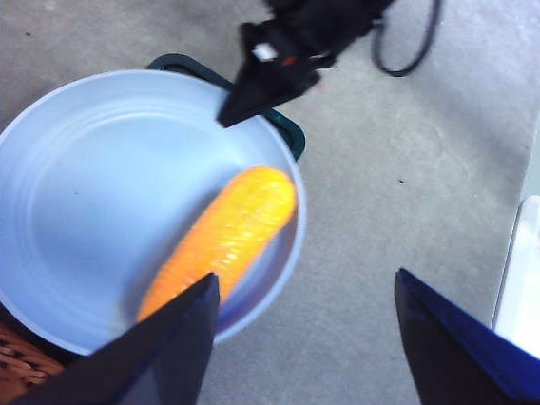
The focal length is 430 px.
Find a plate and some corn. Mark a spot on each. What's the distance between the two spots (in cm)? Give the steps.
Plate: at (84, 189), depth ~ 31.7 cm
Corn: at (221, 237), depth ~ 28.9 cm
Gap across the image ~ 11.0 cm
Depth gap = 31.7 - 28.9 = 2.8 cm
Distance = sqrt(gap across the image**2 + depth gap**2) = sqrt(11.0**2 + 2.8**2) = 11.4 cm
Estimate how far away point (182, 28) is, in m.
0.45
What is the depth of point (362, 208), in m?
0.42
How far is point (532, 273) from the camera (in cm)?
43.4
